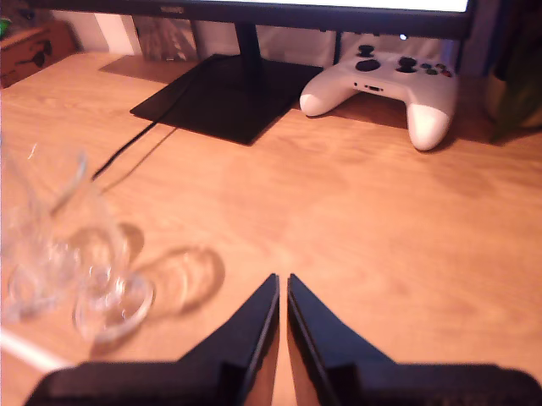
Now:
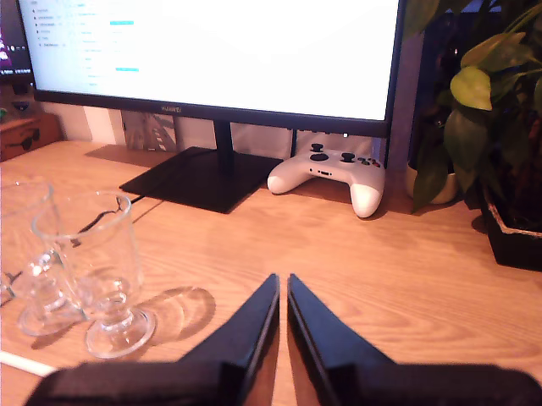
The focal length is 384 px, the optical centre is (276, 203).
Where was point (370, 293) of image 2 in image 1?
[423, 264]
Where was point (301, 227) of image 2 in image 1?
[338, 163]
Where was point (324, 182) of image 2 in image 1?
[374, 98]
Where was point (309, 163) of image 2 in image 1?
[354, 75]
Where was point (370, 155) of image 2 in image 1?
[439, 57]
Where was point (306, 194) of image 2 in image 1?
[350, 117]
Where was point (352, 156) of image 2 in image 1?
[413, 62]
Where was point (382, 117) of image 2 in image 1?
[463, 9]
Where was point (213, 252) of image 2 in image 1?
[229, 199]
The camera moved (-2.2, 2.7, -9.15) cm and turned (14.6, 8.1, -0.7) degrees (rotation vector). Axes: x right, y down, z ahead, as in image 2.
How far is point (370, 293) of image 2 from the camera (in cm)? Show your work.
Match in image 1: (423, 264)
Lens distortion: small
With the camera's turn undone = (423, 264) rotated by (-14.6, -8.1, 0.7) degrees = (371, 367)
Shift in y = 367 - 293 = 74 px
Pixels from centre = 367 - 203 = 164 px
Depth = (focal length * move down - pixels from centre * move ahead) / shift = (384 * 2.7 - 164 * (-9.15)) / 74 = (1036.8 - (-1500.6)) / 74 = 2537.4 / 74 = 34.3 cm
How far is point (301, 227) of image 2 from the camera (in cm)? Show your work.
Match in image 1: (338, 163)
Lens distortion: small
With the camera's turn undone = (338, 163) rotated by (-14.6, -8.1, 0.7) degrees = (283, 262)
Shift in y = 262 - 227 = 35 px
Pixels from centre = 262 - 203 = 59 px
Depth = (focal length * move down - pixels from centre * move ahead) / shift = (384 * 2.7 - 59 * (-9.15)) / 35 = (1036.8 - (-539.85)) / 35 = 1576.65 / 35 = 45.0 cm
